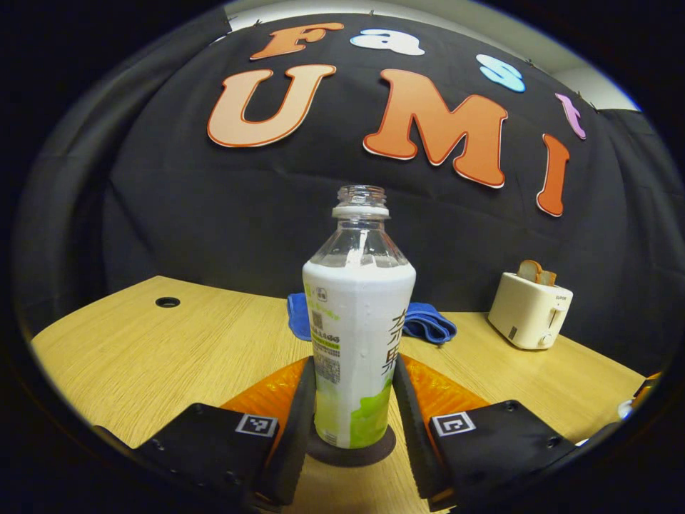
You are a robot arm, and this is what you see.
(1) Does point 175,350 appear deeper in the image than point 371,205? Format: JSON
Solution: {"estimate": true}
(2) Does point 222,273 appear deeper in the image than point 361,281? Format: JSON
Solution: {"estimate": true}
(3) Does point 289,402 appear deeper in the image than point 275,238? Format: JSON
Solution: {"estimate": false}
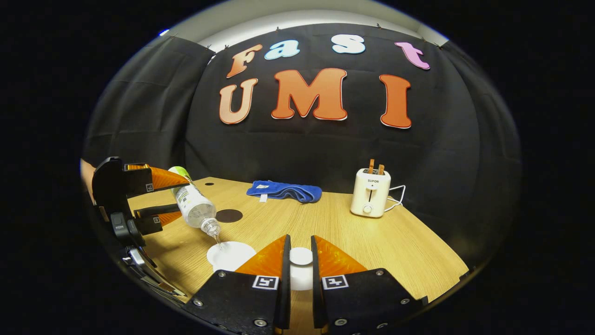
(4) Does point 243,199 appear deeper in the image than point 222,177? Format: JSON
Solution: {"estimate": false}
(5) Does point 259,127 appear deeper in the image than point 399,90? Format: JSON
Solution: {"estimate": true}
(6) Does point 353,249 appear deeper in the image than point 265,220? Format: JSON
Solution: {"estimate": false}
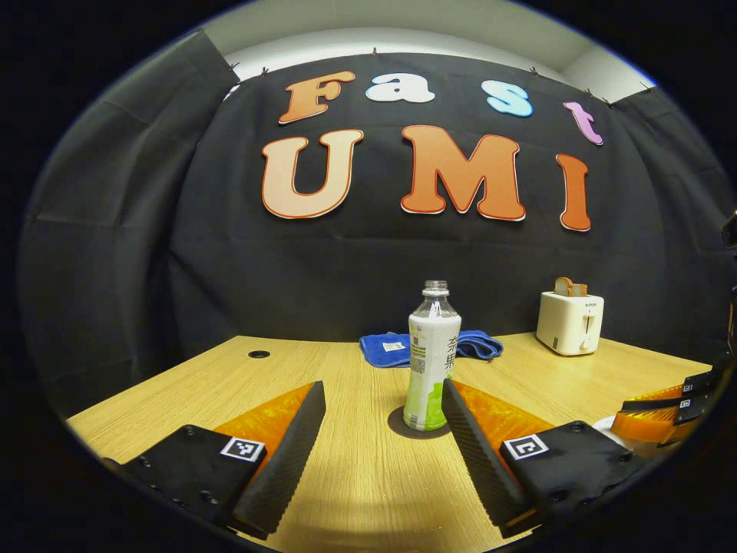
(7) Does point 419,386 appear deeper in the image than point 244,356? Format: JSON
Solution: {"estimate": false}
